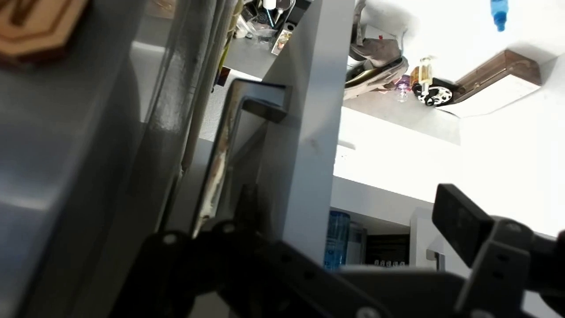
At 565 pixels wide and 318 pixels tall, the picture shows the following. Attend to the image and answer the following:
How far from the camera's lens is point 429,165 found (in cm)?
104.8

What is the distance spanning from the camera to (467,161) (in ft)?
3.481

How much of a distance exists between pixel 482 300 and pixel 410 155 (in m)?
1.025

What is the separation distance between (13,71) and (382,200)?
57.9 centimetres

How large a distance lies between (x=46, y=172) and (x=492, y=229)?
0.463 feet

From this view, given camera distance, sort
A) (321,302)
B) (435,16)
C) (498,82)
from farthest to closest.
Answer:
(498,82), (435,16), (321,302)

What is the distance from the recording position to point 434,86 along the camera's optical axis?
1.023 metres

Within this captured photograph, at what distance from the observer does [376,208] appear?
586mm

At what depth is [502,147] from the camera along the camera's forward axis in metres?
0.956

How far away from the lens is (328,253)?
1.837 feet

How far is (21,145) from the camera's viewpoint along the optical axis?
0.249 feet

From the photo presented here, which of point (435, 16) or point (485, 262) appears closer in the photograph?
point (485, 262)

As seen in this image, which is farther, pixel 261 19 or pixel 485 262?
pixel 261 19

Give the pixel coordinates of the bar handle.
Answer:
(220,152)

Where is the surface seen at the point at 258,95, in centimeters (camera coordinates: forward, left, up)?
(15.2, 1.2, 3.0)

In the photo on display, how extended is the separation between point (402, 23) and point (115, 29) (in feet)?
2.904

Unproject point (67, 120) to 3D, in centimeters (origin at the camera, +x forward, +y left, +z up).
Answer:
(8.2, 5.5, 1.0)

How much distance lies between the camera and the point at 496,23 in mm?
664
